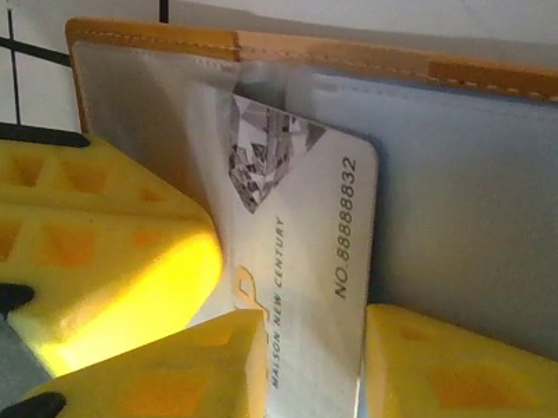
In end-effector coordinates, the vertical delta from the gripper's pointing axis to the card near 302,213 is 0.015 metres up.
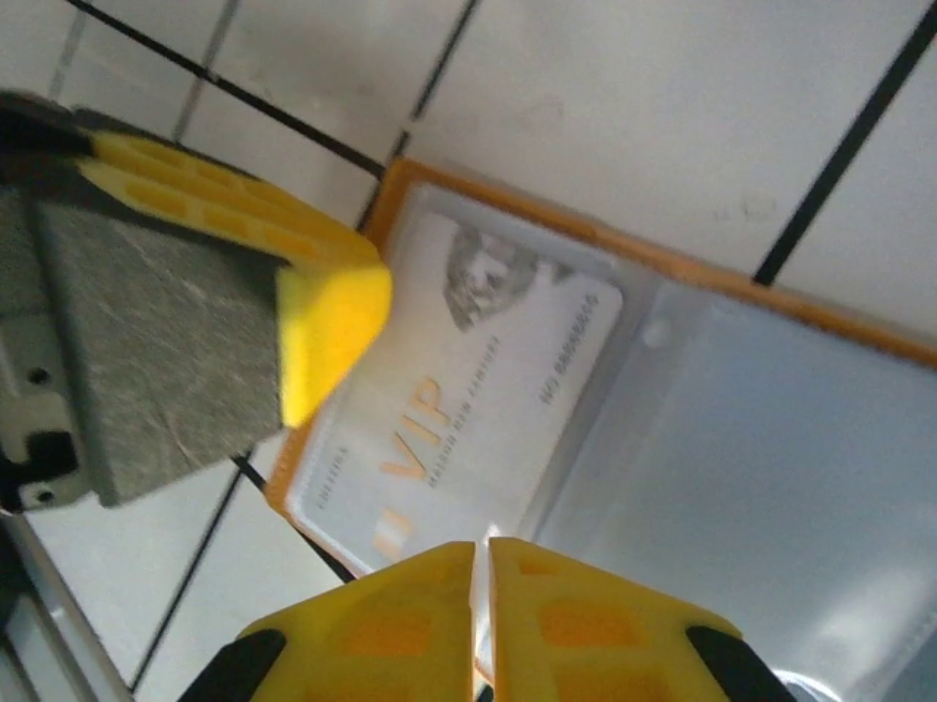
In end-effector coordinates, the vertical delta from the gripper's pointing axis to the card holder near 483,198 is 0.043 metres up.
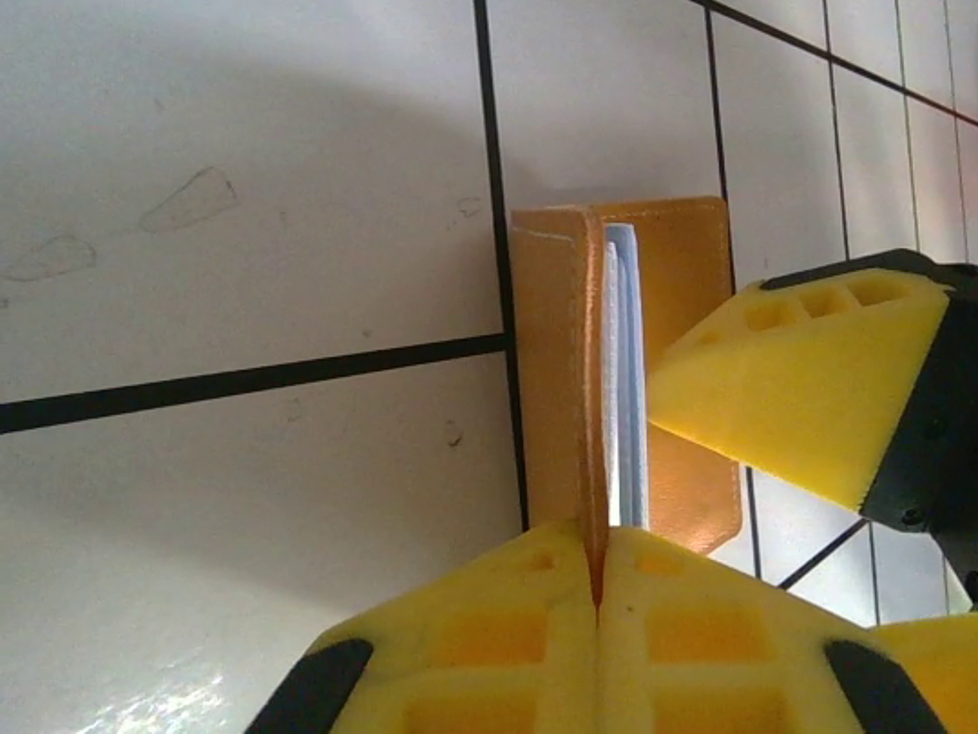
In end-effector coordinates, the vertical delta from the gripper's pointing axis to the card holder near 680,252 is 0.002 metres up.
